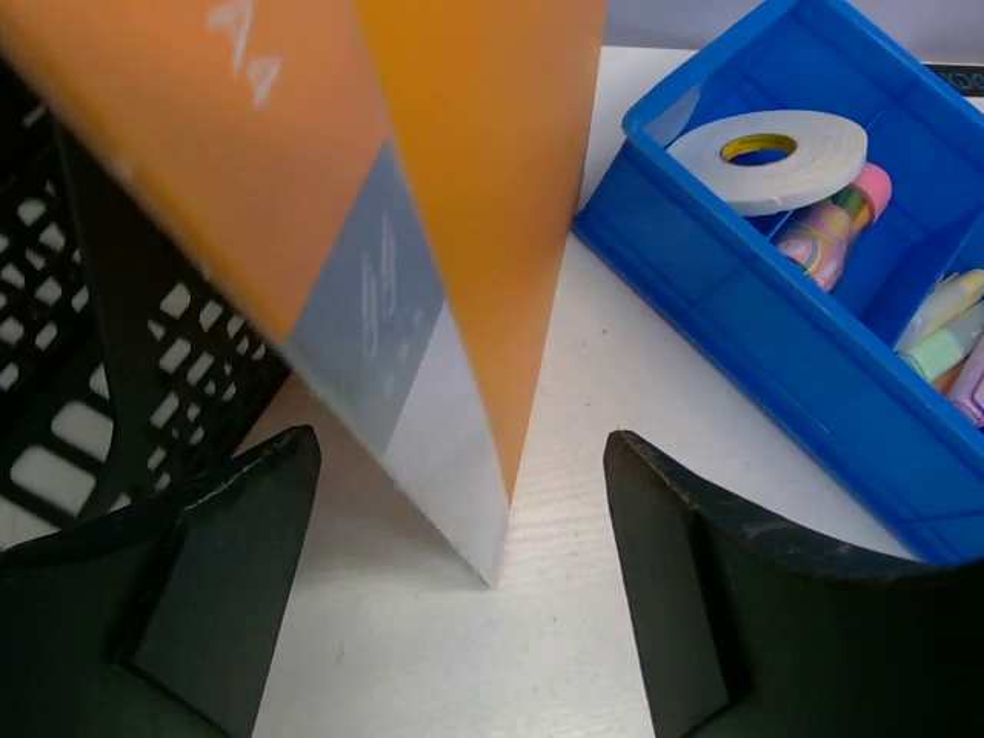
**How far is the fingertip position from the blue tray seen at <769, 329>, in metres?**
0.217 m

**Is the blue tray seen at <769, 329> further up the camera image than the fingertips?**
Yes

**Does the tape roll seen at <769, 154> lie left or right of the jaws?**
Right

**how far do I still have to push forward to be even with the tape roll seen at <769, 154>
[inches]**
9.8 in

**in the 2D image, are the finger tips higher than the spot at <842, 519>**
Yes

